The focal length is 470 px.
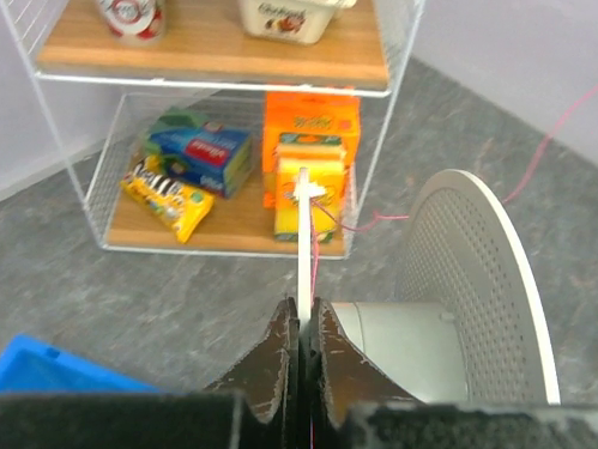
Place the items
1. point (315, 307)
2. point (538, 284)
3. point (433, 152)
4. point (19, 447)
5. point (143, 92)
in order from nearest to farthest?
point (19, 447)
point (315, 307)
point (538, 284)
point (143, 92)
point (433, 152)

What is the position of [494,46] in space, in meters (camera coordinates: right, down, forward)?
(0.336, -0.307, 0.809)

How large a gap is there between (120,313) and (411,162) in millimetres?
458

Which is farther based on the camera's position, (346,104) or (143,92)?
(143,92)

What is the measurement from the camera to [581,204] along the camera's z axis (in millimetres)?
687

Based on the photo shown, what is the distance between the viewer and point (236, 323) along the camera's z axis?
0.526 m

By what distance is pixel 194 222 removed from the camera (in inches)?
22.39

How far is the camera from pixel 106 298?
1.752 feet

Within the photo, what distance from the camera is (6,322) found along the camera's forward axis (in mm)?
507

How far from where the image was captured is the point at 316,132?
0.519m

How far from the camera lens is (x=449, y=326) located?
0.177 m

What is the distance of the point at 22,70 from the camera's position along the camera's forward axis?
1.887 ft

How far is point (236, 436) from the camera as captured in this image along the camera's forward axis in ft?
0.114

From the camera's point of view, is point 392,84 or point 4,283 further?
point 4,283

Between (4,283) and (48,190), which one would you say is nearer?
(4,283)

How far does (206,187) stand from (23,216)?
9.08 inches

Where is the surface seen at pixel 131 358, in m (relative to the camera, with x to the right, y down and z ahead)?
(-0.177, 0.142, 0.493)

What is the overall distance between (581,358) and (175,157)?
1.791 ft

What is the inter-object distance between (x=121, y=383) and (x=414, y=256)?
264 mm

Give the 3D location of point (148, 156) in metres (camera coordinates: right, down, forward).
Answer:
(-0.190, -0.086, 0.602)

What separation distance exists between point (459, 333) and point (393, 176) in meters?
0.537

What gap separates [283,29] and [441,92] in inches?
19.57

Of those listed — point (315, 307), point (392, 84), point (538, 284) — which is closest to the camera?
point (315, 307)
